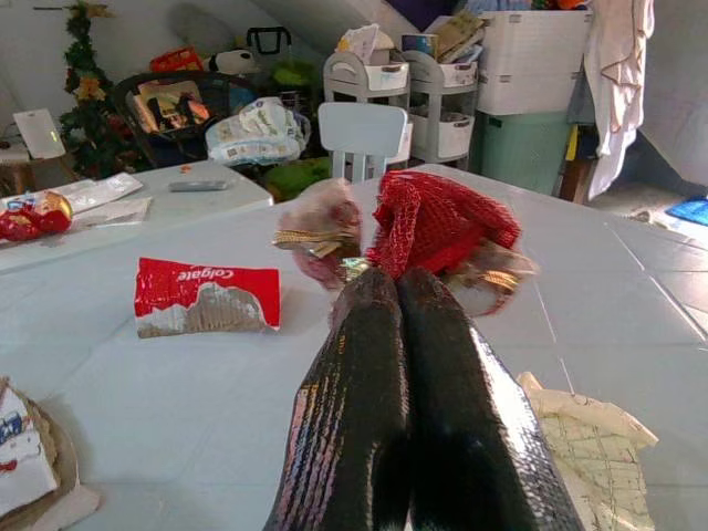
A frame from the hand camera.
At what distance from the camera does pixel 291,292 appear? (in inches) 15.7
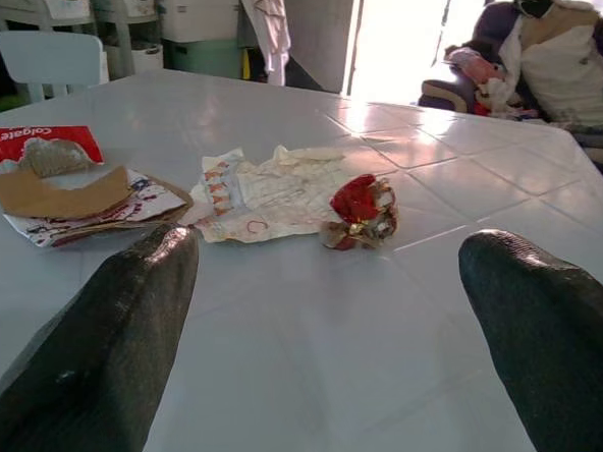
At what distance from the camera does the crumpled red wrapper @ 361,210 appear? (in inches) 12.5
